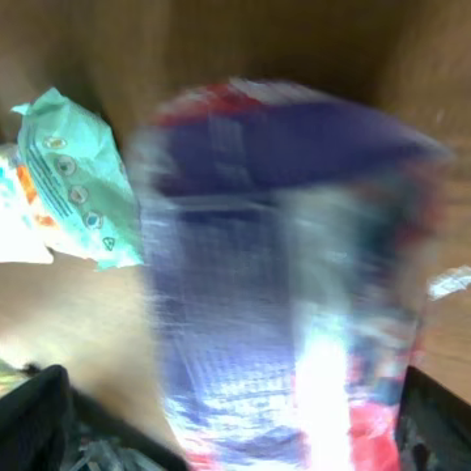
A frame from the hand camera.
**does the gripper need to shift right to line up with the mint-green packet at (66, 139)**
no

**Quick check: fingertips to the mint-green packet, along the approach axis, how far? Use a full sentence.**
The remaining forward travel before the fingers are even with the mint-green packet is 0.166 metres.

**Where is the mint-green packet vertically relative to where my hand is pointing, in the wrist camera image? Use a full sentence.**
Seen from the wrist camera, the mint-green packet sits off the gripper axis vertically, at 0.021 metres up.

